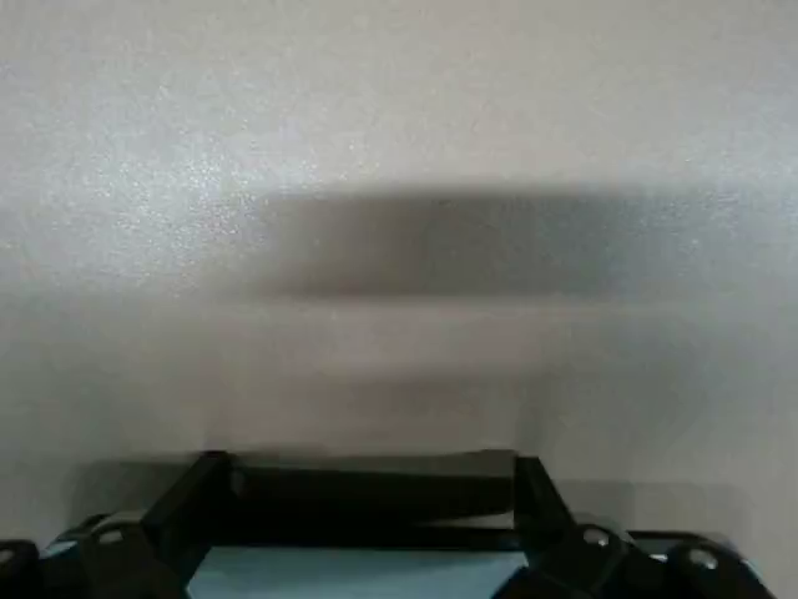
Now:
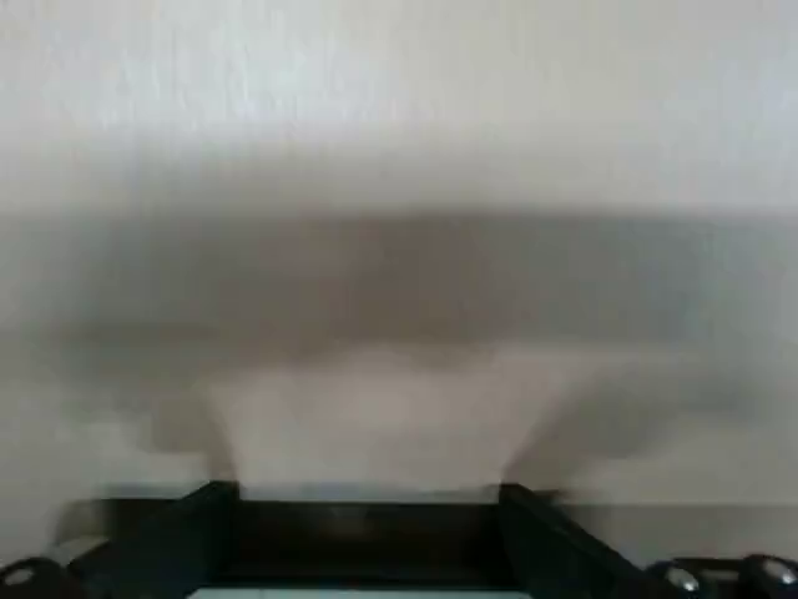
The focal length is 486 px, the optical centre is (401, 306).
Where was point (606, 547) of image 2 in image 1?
on the gripper
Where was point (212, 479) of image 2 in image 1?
on the gripper
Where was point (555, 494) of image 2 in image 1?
on the gripper
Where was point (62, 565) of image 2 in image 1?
on the gripper
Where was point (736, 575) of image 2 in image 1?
on the gripper
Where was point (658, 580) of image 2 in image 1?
on the gripper
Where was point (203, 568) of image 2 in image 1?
on the gripper
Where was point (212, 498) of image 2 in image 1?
on the gripper
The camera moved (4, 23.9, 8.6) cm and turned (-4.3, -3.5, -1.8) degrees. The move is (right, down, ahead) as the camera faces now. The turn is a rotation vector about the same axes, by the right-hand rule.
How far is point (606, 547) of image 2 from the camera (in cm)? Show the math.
In image 1: it moves with the camera, so can't triangulate
Depth by eye ≈ 9.4 cm
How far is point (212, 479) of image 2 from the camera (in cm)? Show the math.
In image 1: it moves with the camera, so can't triangulate
Depth by eye ≈ 12.9 cm
